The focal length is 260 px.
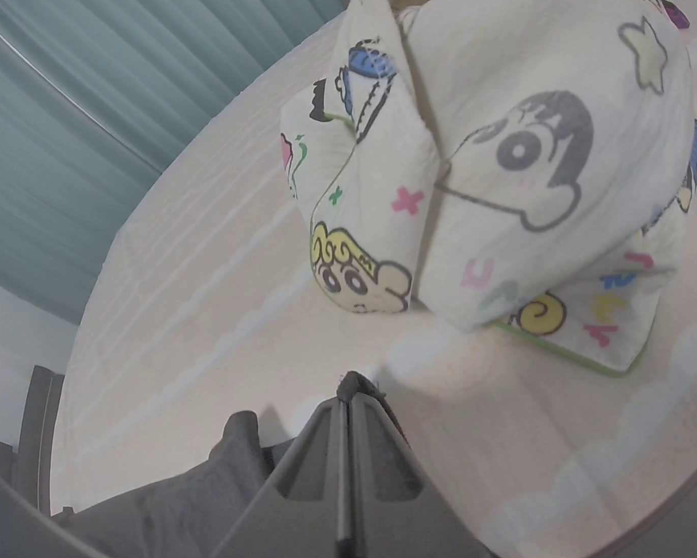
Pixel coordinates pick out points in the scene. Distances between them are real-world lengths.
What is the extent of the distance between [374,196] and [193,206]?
0.397 metres

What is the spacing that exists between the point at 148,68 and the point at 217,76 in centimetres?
34.5

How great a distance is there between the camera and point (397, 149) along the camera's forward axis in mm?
61

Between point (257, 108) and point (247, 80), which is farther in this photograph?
point (247, 80)

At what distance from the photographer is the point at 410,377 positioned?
0.106 meters

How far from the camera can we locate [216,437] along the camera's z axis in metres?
0.139

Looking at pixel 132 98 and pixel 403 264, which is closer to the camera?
pixel 403 264

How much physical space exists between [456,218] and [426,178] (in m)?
0.016

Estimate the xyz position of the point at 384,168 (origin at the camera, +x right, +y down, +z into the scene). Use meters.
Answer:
(0.009, -0.028, 0.063)

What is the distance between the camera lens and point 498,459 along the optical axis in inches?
2.99

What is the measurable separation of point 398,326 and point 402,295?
4.2 centimetres

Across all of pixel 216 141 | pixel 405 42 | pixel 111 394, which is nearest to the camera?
pixel 405 42

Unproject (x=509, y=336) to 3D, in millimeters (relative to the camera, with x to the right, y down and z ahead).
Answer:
(63, 23, 93)

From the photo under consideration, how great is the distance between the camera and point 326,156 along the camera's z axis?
0.401 ft

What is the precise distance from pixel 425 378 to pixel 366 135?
0.092 metres

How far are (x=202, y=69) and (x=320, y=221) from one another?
144.6 cm

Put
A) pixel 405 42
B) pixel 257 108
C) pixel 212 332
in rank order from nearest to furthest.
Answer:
pixel 405 42
pixel 212 332
pixel 257 108

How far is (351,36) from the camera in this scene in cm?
6.4

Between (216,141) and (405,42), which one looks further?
(216,141)

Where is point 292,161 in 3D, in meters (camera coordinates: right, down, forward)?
(-0.031, -0.065, 0.135)

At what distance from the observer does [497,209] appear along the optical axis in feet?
0.204

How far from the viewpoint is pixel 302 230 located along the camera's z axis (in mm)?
183

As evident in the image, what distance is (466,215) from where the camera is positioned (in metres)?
0.068
